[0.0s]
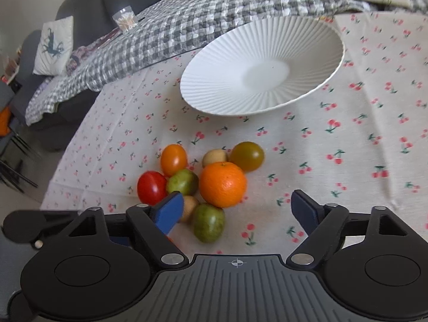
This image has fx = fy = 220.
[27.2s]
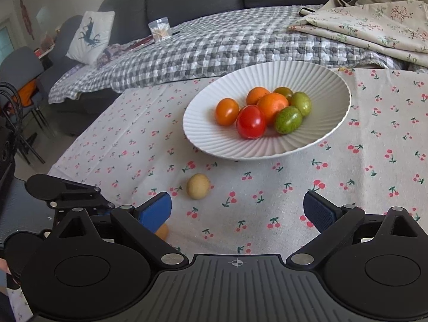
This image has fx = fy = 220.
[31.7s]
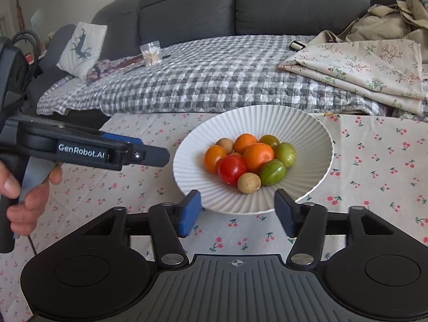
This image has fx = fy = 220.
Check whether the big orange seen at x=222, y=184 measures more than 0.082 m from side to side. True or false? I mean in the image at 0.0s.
False.
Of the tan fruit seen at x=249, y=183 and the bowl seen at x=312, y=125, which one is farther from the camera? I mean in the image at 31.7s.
The bowl.
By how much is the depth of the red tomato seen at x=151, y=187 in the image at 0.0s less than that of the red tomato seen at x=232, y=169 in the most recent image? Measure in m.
0.059 m.
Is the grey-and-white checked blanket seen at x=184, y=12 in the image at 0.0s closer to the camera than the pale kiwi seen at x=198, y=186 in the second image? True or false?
False.
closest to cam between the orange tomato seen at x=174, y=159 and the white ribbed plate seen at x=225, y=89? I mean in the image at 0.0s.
The orange tomato.
